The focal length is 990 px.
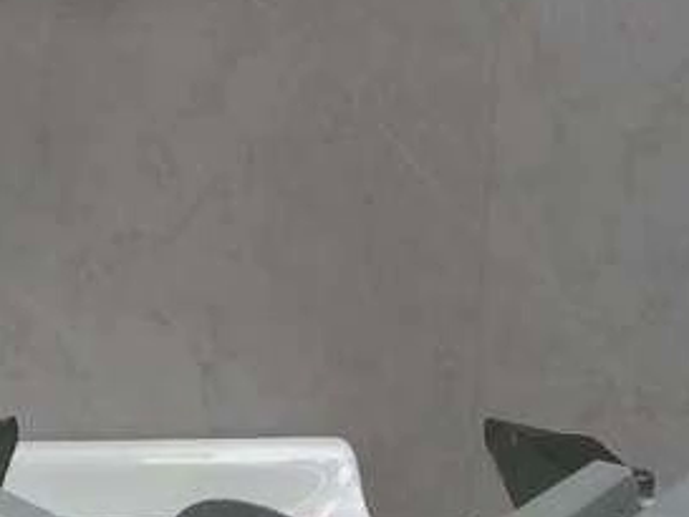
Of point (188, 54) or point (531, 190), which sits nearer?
point (188, 54)

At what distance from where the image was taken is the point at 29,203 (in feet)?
1.635

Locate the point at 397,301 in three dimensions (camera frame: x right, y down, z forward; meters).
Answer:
(0.028, 0.024, 0.569)

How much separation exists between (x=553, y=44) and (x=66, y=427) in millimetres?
347

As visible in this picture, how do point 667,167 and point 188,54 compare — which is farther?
point 667,167

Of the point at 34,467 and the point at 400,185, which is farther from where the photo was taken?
the point at 400,185

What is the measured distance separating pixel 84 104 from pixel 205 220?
9.0 centimetres

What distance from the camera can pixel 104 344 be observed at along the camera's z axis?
0.521 m

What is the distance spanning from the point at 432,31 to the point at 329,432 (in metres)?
0.233

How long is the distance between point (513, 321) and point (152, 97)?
24.6cm

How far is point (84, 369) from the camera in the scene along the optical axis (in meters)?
0.520

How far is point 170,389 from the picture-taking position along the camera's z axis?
536 millimetres

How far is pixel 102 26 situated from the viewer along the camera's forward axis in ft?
1.631

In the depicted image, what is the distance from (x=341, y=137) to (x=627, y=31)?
181 millimetres

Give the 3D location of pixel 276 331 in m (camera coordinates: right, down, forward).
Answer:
(-0.039, 0.040, 0.550)

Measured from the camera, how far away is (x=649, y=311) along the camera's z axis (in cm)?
61.8

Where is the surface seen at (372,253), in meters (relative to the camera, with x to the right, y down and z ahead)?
(0.014, -0.003, 0.561)

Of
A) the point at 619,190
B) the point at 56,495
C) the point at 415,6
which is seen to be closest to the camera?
the point at 56,495

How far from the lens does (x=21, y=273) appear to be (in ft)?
1.649

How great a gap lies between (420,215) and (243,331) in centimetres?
11.9

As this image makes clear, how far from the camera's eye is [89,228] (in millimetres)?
510

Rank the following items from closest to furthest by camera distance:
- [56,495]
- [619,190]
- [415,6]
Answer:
1. [56,495]
2. [415,6]
3. [619,190]

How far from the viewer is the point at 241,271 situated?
1.767 feet
